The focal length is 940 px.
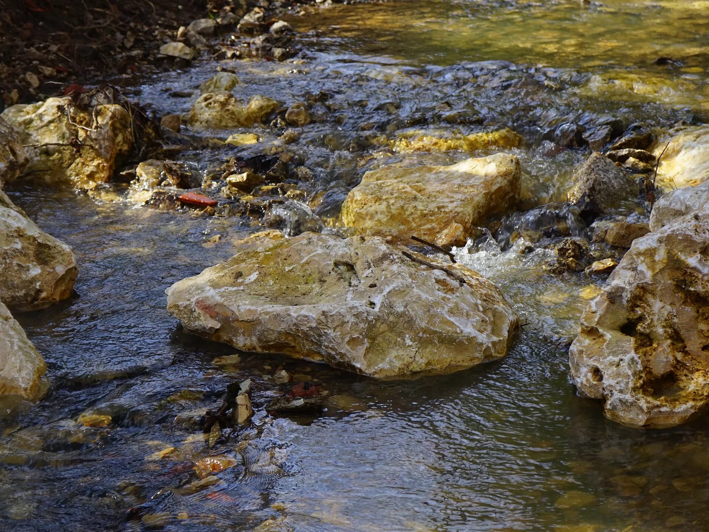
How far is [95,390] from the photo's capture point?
4.25m

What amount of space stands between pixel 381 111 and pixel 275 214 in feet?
6.54

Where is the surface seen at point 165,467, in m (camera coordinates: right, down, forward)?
(-0.73, 0.78, 3.66)

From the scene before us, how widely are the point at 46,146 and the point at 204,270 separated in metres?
2.48

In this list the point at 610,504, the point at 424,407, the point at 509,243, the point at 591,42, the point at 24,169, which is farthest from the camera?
the point at 591,42

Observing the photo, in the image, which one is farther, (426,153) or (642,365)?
(426,153)

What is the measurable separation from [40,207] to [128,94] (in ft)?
7.25

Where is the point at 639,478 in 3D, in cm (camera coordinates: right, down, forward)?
(107, 80, 355)

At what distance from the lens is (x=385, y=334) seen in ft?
14.5

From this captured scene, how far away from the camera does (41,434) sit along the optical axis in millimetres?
3882

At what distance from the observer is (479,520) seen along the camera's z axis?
11.0ft

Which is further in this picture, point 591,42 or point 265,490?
point 591,42

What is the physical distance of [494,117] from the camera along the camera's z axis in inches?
293

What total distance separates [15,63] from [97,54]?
93 centimetres

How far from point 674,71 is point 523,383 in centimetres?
490

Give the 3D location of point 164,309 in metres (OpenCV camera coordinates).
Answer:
(-1.02, 0.23, 5.05)

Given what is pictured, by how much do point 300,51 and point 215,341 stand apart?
5.52 meters

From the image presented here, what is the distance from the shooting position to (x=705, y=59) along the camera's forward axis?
8.42 meters

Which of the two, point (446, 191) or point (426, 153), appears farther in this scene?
point (426, 153)

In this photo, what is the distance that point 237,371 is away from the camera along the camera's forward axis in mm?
4422

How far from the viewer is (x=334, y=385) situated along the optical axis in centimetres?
431

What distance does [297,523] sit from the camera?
131 inches

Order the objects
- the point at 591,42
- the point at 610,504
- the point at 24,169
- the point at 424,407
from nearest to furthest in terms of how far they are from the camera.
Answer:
the point at 610,504 < the point at 424,407 < the point at 24,169 < the point at 591,42
